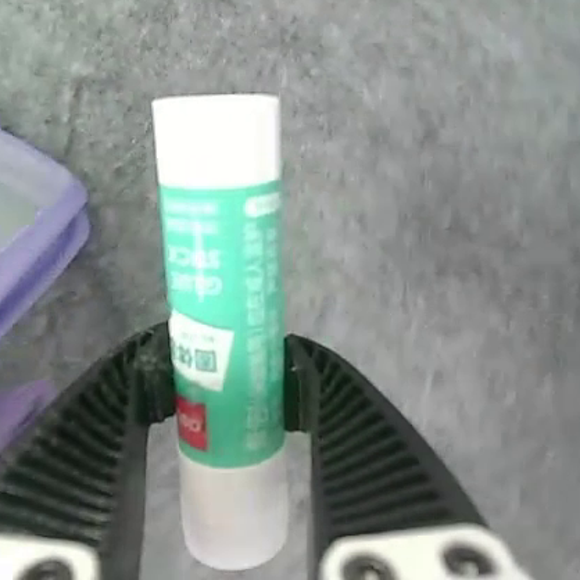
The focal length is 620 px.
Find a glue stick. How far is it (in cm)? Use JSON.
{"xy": [218, 149], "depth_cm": 10.5}
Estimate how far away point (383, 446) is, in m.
0.096
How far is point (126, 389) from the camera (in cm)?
11.2
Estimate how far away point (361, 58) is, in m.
0.260
